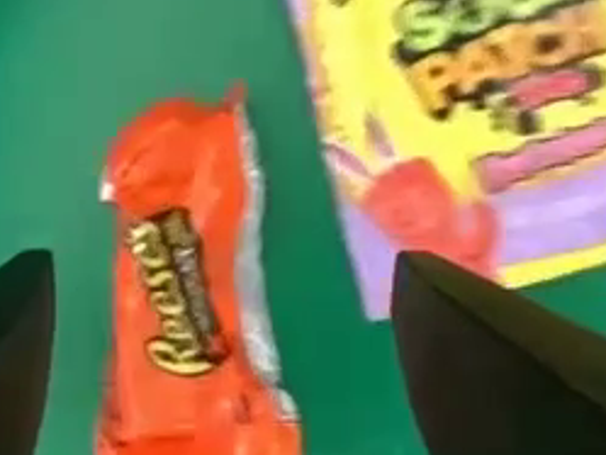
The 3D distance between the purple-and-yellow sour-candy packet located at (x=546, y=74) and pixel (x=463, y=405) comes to 0.088 metres.
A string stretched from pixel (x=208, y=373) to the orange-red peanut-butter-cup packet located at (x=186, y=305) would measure 0.014 metres.
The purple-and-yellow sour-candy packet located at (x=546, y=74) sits 0.160 metres from the camera.
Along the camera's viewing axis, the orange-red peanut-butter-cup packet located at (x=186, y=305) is 0.149 metres out.
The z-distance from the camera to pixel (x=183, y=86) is 0.165 metres.
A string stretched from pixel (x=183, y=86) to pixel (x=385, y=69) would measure 0.041 metres.
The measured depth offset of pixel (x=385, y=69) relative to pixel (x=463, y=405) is 0.071 metres.
